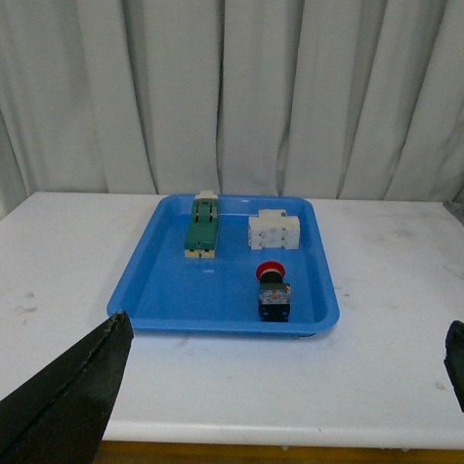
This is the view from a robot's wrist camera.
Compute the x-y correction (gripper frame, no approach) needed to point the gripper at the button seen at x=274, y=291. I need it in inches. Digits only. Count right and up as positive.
(1.0, -8.6)
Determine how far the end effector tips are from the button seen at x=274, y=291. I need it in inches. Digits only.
14.2
